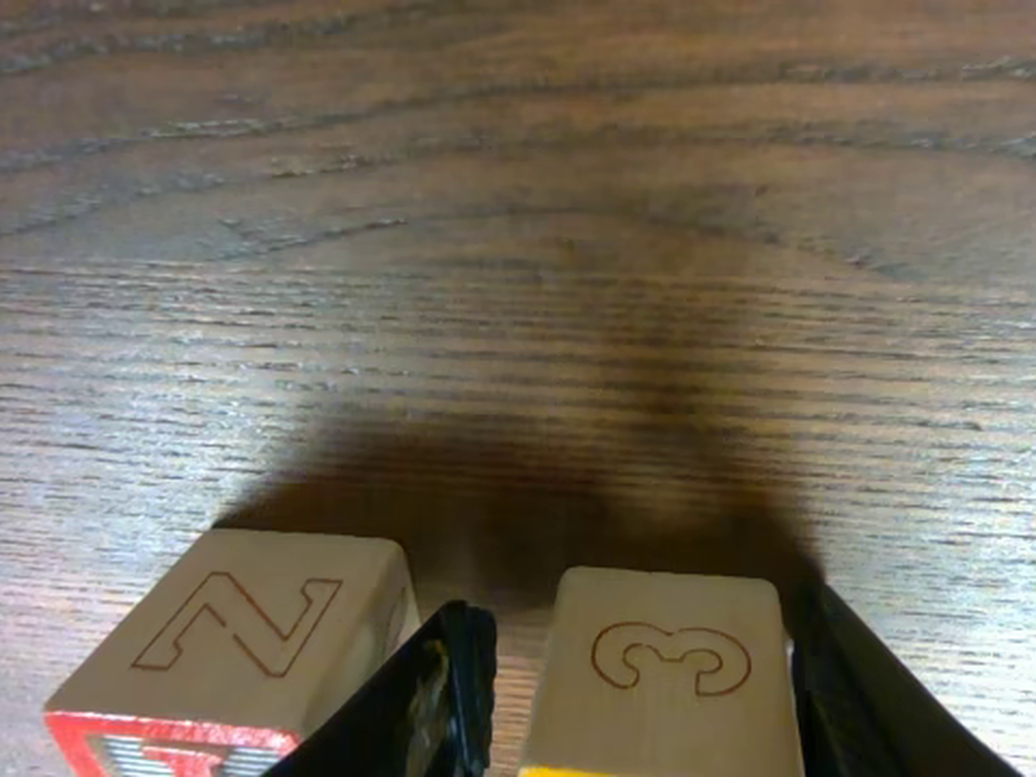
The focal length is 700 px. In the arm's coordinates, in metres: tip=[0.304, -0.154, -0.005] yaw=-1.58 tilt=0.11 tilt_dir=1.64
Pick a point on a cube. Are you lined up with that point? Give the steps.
Cube: at (668, 691)
Where the gripper would land: (615, 603)
Gap right in the picture ≈ 0.008 m
Gap up in the picture ≈ 0.008 m, after correcting for the viewing angle (in raw pixels, the point is below the landing spot)
Picture right, in the arm's axes = (cos(yaw), sin(yaw)) = (cos(-1.58), sin(-1.58)) = (-0.009, -1.000)
Picture up, in the arm's axes = (-sin(yaw), cos(yaw)) = (1.000, -0.009)
Move = gap right * picture right + gap up * picture up = 0.008 * (-0.009, -1.000) + 0.008 * (1.000, -0.009) = (0.008, -0.008) m
Target = tip + move = (0.304, -0.154) + (0.008, -0.008) = (0.312, -0.162) m
Distance to move = sqrt(0.008^2 + (-0.008)^2) = 0.011 m
Lined up (within 0.02 m)? 0.011 < 0.02, so yes
